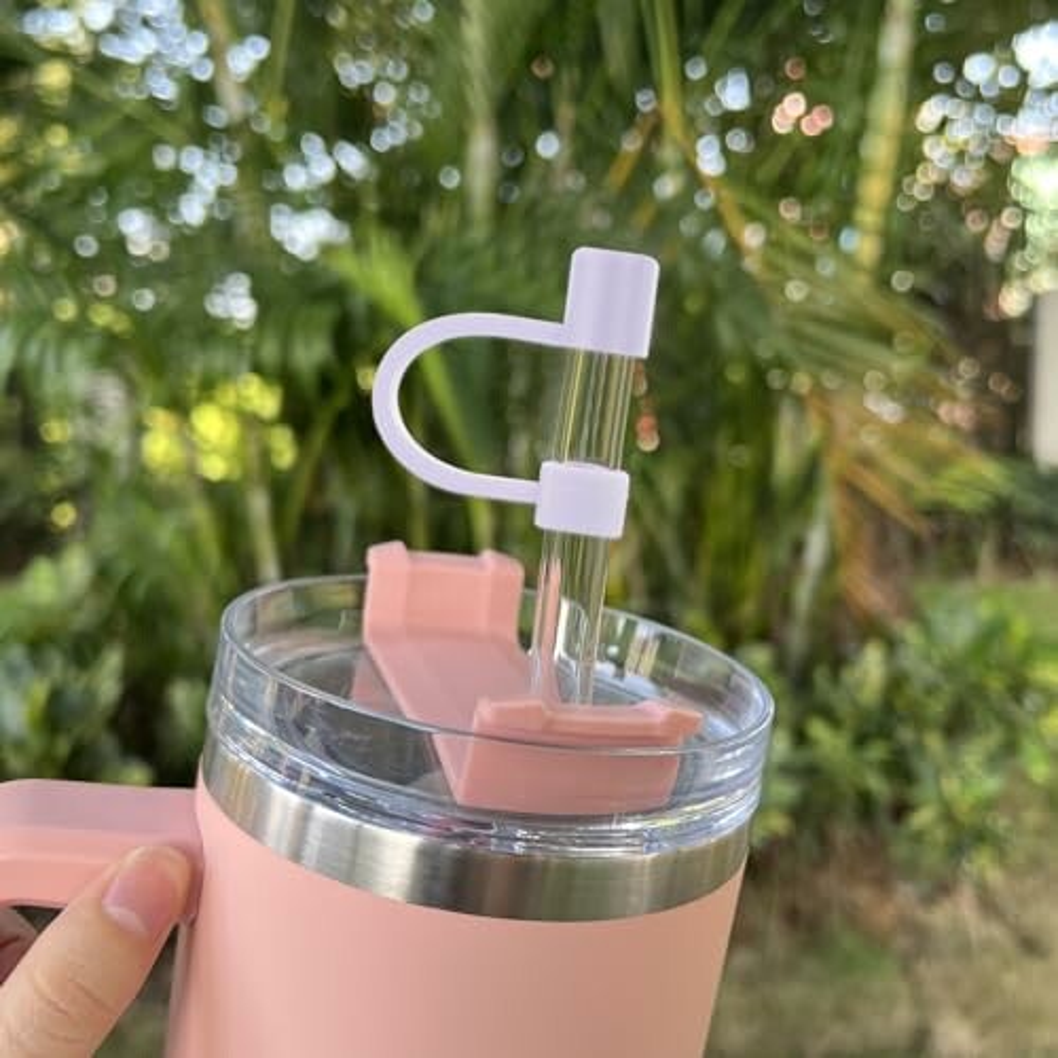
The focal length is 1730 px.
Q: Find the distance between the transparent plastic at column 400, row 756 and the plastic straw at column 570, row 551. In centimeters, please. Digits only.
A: 4.9
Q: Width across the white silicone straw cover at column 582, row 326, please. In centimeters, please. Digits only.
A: 4.4
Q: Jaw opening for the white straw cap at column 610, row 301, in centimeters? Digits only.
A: 1.5
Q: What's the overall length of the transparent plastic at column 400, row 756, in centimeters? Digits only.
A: 10.0
